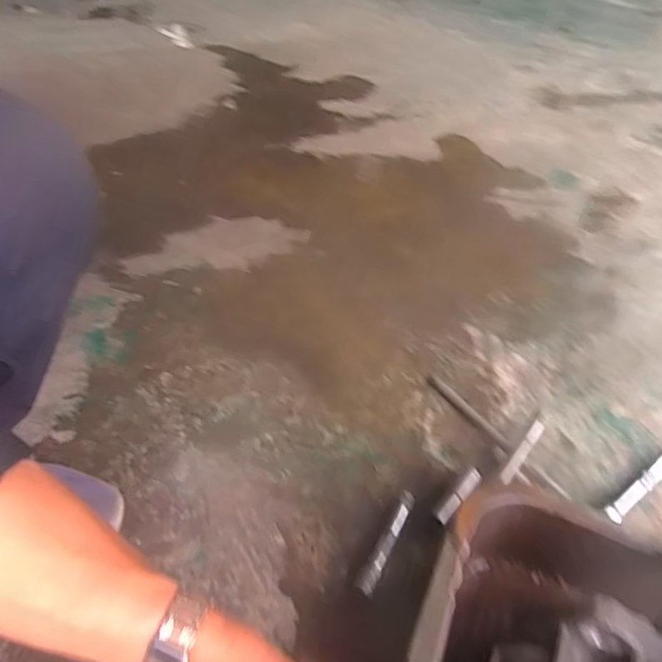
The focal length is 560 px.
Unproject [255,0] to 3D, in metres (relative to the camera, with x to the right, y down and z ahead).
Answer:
(-0.292, -1.277, 2.147)

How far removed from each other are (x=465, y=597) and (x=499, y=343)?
38.5 centimetres

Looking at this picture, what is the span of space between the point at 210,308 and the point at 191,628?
0.588 metres

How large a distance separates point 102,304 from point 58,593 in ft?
1.950

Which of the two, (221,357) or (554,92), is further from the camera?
(554,92)

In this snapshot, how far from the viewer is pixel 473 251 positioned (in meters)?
0.995

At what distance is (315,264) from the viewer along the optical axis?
939 millimetres

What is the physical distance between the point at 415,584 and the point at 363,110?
1.246 metres

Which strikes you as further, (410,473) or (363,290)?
(363,290)

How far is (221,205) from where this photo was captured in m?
1.053

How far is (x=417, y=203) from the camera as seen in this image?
3.656 feet

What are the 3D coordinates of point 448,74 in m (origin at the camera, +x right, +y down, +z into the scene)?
(0.375, -0.814, 1.765)

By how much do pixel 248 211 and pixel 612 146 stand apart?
0.943 meters

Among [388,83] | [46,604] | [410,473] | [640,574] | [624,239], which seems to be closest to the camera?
[46,604]

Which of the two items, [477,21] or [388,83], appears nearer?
[388,83]

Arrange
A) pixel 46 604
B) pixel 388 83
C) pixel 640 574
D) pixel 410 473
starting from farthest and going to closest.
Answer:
pixel 388 83 > pixel 410 473 > pixel 640 574 > pixel 46 604

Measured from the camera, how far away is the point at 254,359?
75.7cm

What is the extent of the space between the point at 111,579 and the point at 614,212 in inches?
46.11

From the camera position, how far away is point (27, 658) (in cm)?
47.1

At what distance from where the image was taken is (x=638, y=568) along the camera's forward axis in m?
0.508

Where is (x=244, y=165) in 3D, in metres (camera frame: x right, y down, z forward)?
(-0.187, -0.358, 1.201)

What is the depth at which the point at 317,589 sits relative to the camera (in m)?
0.527

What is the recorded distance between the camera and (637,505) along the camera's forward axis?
0.643 meters
